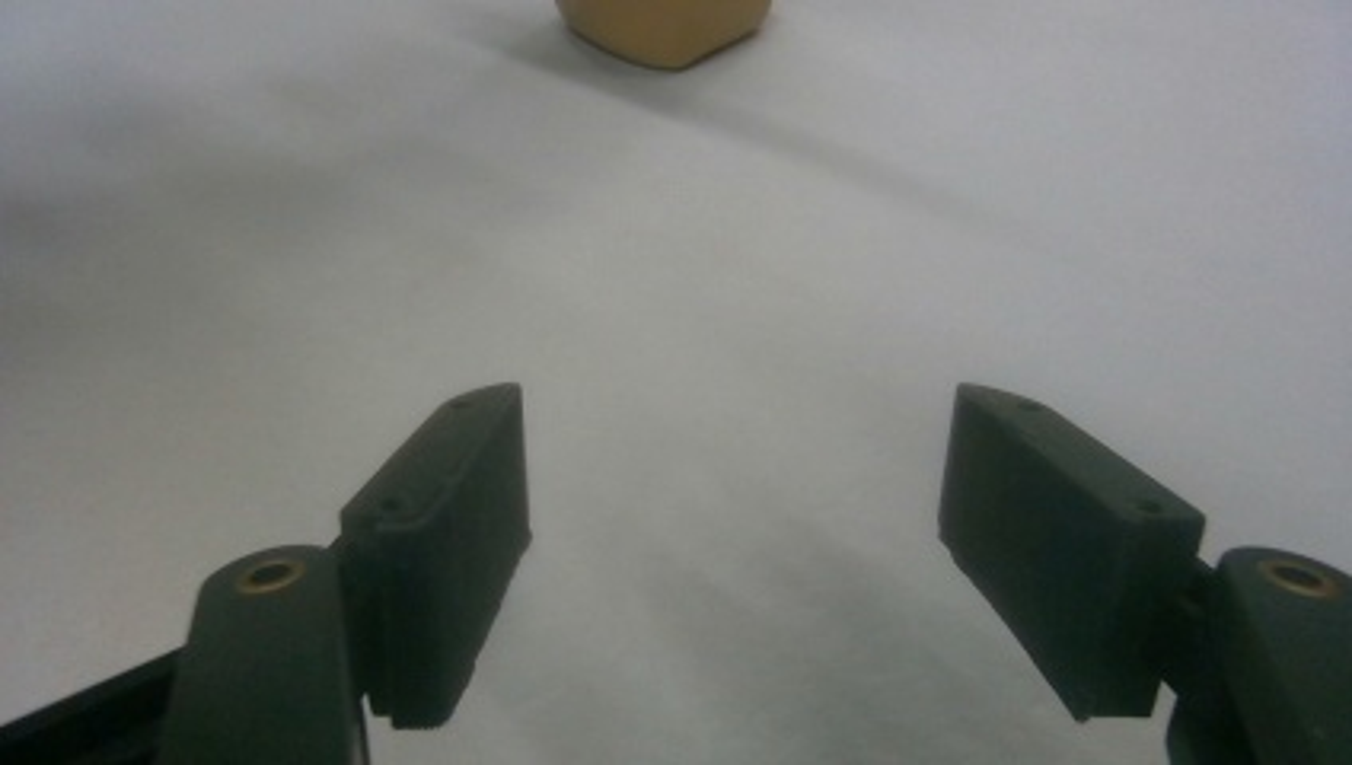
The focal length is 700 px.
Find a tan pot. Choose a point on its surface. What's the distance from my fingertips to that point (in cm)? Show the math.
Where the fingertips would meet: pixel (729, 423), depth ≈ 11.2 cm
Tan pot: pixel (658, 33), depth ≈ 23.2 cm
Ahead = object depth − fingertip depth = 23.2 − 11.2 = 12.0 cm
Right of the fingertips ≈ -1.4 cm
Down from the fingertips ≈ -12.4 cm
Straight-line distance = √(ahead² + right² + down²) = √(12.0² + (-1.4)² + (-12.4)²) = 17.3 cm
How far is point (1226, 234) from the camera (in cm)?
17.5
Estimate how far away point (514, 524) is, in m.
0.091
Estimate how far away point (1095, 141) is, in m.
0.202
